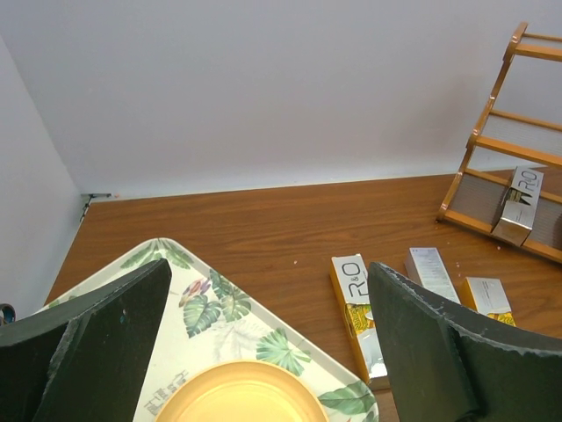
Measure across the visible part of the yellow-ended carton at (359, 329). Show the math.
Physical span ~ 18.5 cm
Edges: (345, 257), (371, 389)
Span in pixels = sqrt((371 - 345)**2 + (389 - 257)**2) = 135 px
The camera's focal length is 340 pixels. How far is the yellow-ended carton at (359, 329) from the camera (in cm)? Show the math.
Distance from the camera = focal length * physical span / span in pixels = 340 * 18.5 / 135 = 46.6 cm
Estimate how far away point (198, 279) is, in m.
0.54
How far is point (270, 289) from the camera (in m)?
0.53
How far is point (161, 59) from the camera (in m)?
0.57
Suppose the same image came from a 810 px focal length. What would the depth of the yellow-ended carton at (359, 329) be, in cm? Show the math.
Distance from the camera = focal length * physical span / span in pixels = 810 * 18.5 / 135 = 111.0 cm
